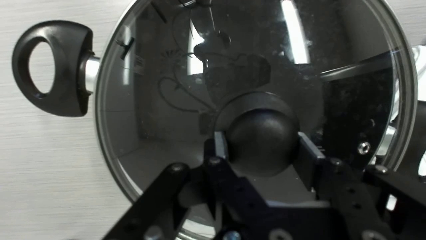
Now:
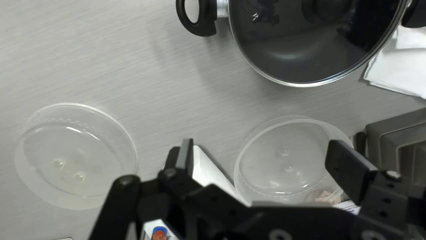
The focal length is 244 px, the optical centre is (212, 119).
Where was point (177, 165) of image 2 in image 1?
on the gripper
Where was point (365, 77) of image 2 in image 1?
hidden
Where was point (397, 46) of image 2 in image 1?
hidden
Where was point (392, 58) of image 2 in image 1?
hidden
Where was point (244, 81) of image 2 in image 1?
hidden
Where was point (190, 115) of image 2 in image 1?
[72, 199]
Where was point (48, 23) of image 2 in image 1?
out of view
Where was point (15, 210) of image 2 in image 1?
out of view
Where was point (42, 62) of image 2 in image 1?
out of view
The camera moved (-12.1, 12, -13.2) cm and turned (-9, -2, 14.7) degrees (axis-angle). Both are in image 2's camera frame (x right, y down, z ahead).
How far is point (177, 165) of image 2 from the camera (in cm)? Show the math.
Same point in image 1: it moves with the camera, so can't triangulate
Estimated depth ≈ 12.3 cm
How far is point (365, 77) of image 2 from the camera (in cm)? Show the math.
Same point in image 1: hidden, so can't triangulate
Estimated depth ≈ 49.8 cm
